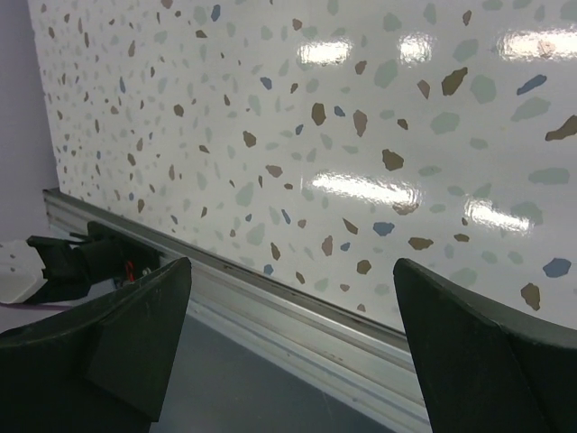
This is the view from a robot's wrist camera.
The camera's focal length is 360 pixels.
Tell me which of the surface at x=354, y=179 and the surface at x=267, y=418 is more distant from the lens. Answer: the surface at x=267, y=418
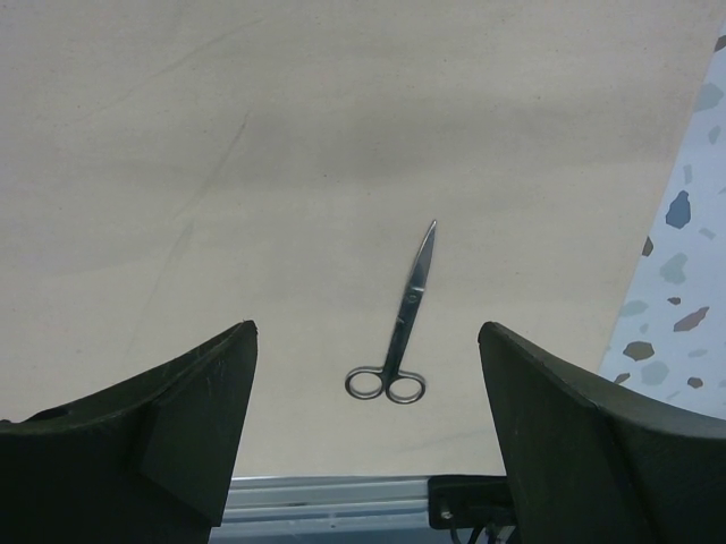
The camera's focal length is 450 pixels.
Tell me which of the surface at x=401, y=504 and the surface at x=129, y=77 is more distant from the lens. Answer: the surface at x=401, y=504
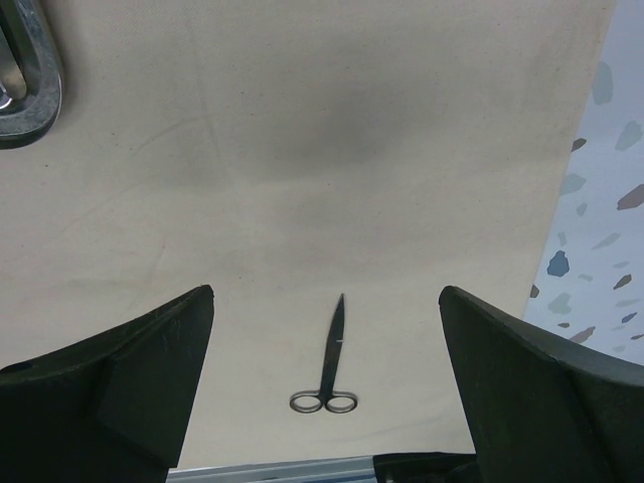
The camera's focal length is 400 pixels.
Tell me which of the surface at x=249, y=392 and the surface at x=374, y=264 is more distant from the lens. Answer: the surface at x=249, y=392
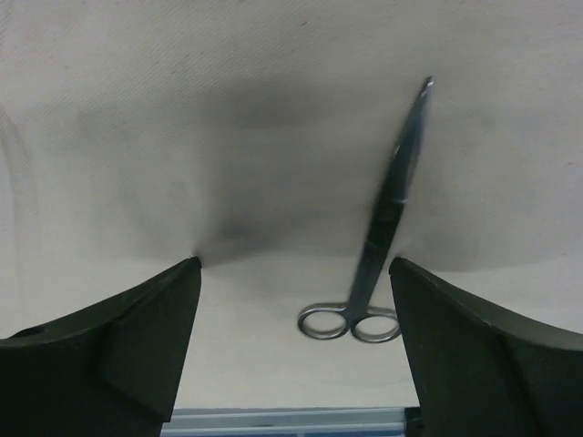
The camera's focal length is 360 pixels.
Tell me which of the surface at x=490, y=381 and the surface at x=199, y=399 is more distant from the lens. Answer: the surface at x=199, y=399
